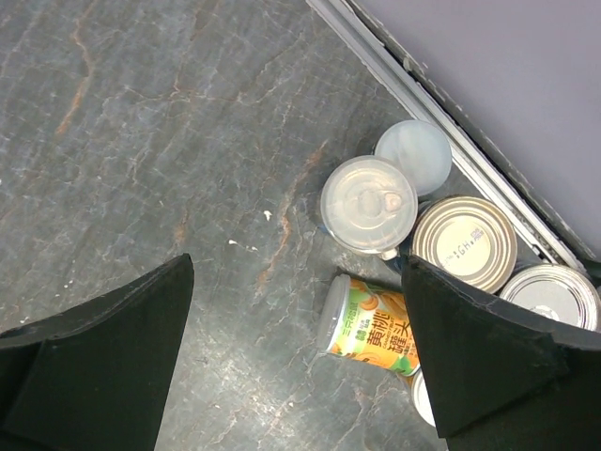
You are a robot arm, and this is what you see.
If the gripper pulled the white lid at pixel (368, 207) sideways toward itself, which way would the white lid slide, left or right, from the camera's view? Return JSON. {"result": "left"}
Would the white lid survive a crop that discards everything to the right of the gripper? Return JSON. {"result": "no"}
